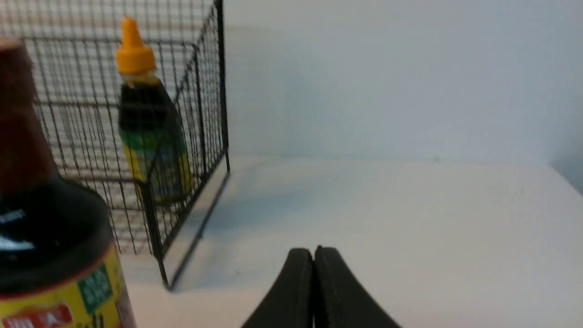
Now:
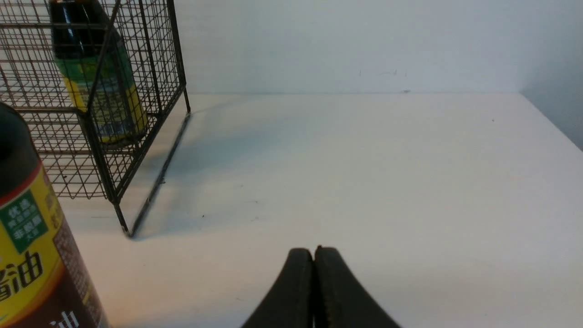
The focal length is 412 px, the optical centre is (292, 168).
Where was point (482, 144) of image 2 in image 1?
[505, 216]
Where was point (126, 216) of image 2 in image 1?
[167, 270]
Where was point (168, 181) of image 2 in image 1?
[206, 236]
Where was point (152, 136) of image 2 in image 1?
[196, 196]
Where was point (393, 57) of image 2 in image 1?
[421, 127]
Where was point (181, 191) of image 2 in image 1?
[217, 248]
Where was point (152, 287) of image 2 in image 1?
out of view
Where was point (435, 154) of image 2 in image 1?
[458, 224]
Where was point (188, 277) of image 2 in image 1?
out of view
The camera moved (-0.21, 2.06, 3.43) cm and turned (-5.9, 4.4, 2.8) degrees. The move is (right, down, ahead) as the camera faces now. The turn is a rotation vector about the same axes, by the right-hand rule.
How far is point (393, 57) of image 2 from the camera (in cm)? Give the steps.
Same point in image 1: (421, 127)
Lens distortion: small
With the camera's turn undone = (421, 127) rotated by (5.9, -4.4, -2.8) degrees = (386, 79)
Parallax in y = 79 - 57 = 22 px
Pixels from centre = 79 - 168 = -89 px
Depth = (focal length * move down - pixels from centre * move ahead) / parallax = (412 * 2.06 - (-89) * 3.43) / 22 = (848.72 - (-305.27)) / 22 = 1153.99 / 22 = 52.5 cm
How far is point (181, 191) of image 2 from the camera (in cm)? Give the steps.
Same point in image 1: (217, 248)
Lens distortion: small
With the camera's turn undone = (217, 248) rotated by (5.9, -4.4, -2.8) degrees = (188, 210)
Parallax in y = 210 - 191 = 19 px
Pixels from centre = 210 - 168 = 42 px
Depth = (focal length * move down - pixels from centre * move ahead) / parallax = (412 * 2.06 - 42 * 3.43) / 19 = (848.72 - 144.06) / 19 = 704.66 / 19 = 37.1 cm
